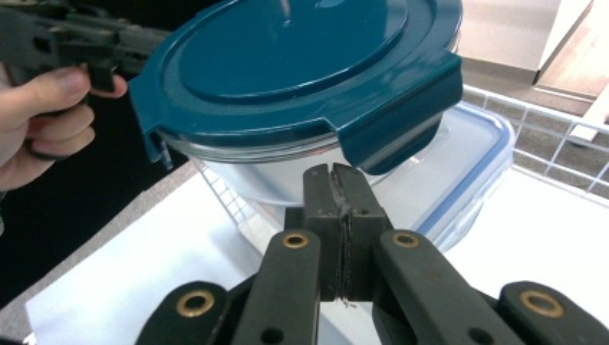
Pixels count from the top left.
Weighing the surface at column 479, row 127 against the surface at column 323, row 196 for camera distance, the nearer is the surface at column 323, row 196.
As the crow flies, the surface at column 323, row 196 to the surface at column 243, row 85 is 6.3cm.
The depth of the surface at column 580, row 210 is 40.7cm.
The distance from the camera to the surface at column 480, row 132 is 17.3cm.
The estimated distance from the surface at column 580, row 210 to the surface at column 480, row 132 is 36.2cm.
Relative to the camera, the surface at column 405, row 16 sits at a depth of 13.2cm.
